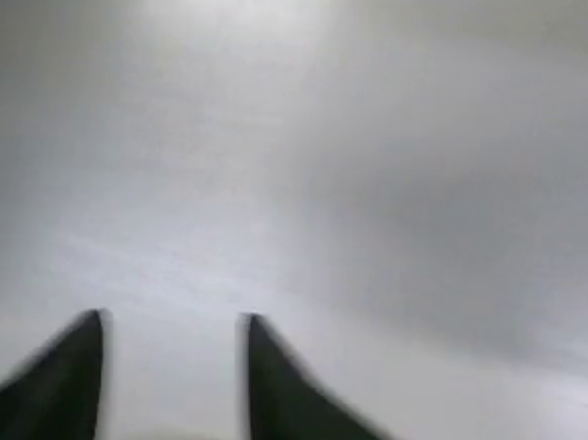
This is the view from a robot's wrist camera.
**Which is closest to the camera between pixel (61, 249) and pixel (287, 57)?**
pixel (287, 57)

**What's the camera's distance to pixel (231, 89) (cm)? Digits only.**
22.2

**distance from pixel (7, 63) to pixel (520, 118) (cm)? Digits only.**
14.6

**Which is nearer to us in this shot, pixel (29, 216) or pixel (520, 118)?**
pixel (520, 118)

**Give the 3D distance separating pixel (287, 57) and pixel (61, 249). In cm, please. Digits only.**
9.6

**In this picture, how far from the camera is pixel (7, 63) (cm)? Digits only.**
23.0

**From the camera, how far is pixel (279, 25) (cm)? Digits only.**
21.3

